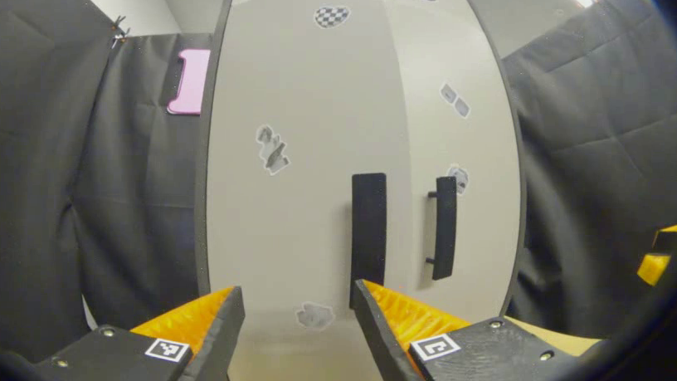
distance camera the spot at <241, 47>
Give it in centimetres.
Around 33.4 centimetres
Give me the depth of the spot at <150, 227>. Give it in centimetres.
Around 71.9 centimetres
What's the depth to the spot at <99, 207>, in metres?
Around 0.632 metres
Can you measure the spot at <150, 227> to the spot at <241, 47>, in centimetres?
Around 73.6 centimetres
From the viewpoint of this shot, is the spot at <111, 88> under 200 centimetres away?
Yes
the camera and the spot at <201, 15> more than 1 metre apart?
Yes
